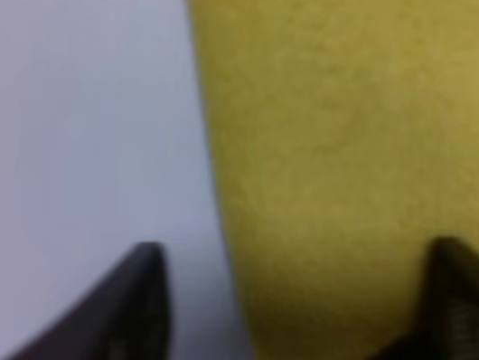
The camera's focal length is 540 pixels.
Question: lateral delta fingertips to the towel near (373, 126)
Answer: My estimate is 0.014 meters to the right.

